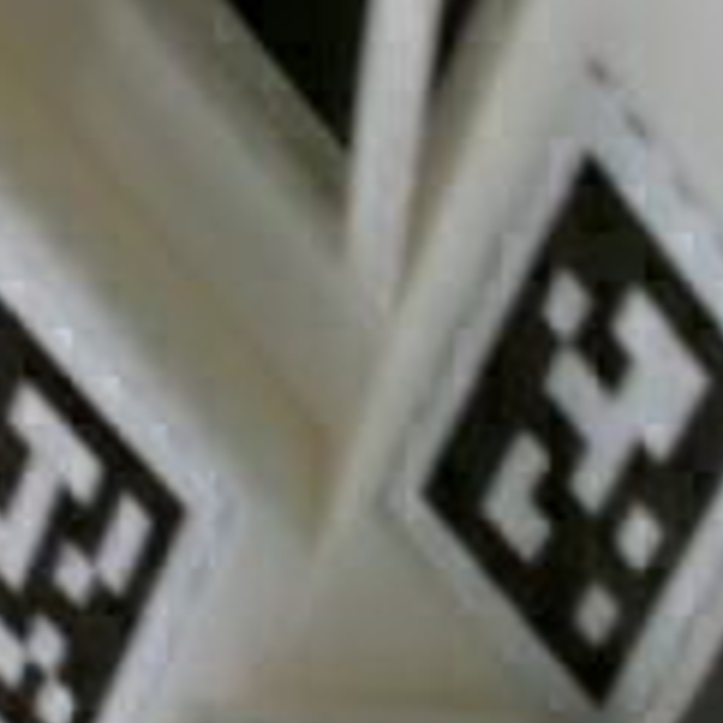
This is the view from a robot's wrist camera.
d(point (361, 624), point (415, 194)) (cm):
2
estimated depth of point (672, 409) (cm):
8
